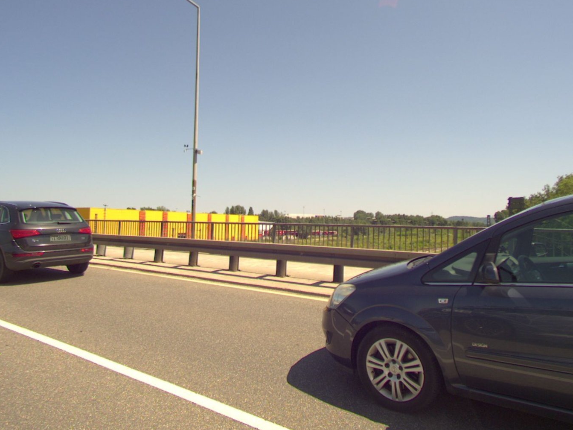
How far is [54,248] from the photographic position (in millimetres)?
7945

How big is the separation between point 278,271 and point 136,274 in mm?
3258

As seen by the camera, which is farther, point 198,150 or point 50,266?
point 198,150

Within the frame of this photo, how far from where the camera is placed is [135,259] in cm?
1212

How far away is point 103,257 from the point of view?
343 inches

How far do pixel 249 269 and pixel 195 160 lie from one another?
5987 mm

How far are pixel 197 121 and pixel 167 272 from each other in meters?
6.80

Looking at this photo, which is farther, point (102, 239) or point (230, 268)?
point (230, 268)

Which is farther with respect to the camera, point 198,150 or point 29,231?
point 198,150

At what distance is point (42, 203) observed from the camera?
28.7 feet

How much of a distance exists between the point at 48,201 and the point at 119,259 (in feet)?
10.9

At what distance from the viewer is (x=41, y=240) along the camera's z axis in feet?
25.5

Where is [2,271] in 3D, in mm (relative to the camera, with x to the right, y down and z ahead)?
(-5881, 1135, 8654)

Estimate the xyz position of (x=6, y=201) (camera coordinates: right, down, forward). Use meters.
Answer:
(-5.90, -0.27, 8.79)

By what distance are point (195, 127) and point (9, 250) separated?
7796 millimetres

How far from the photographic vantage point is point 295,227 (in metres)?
11.7

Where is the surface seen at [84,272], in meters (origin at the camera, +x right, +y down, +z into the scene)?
(-4.42, 1.22, 9.22)

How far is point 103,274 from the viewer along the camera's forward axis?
9.51 meters

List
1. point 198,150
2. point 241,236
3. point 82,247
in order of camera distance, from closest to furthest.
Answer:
point 82,247 < point 241,236 < point 198,150

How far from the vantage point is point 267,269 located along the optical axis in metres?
10.1

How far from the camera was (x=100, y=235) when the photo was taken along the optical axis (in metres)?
8.65

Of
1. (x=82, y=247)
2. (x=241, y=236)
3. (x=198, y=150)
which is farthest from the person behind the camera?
(x=198, y=150)

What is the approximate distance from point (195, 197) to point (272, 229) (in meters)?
3.84
